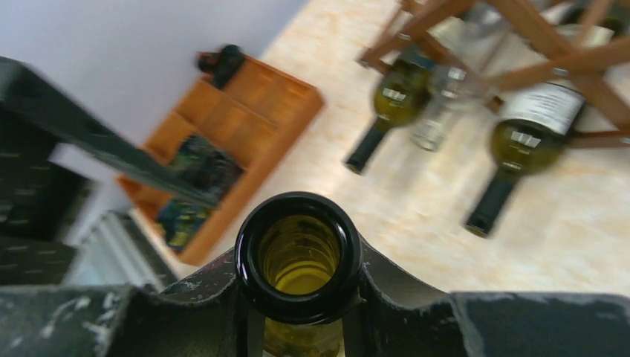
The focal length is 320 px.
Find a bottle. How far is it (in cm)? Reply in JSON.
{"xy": [298, 242], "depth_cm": 11.2}
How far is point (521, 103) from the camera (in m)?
0.326
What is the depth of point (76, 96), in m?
0.517
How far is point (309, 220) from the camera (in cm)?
10.3
